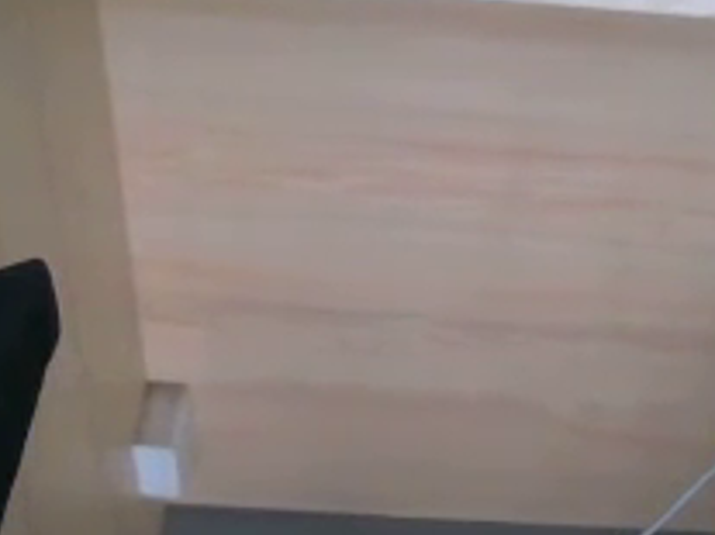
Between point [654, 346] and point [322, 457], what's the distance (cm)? around 37.3 cm
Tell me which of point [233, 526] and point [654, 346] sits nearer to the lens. point [654, 346]
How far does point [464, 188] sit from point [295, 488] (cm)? around 45.9 cm
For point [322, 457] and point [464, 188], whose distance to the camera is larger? point [322, 457]
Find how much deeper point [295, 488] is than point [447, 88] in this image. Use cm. around 35.8 cm
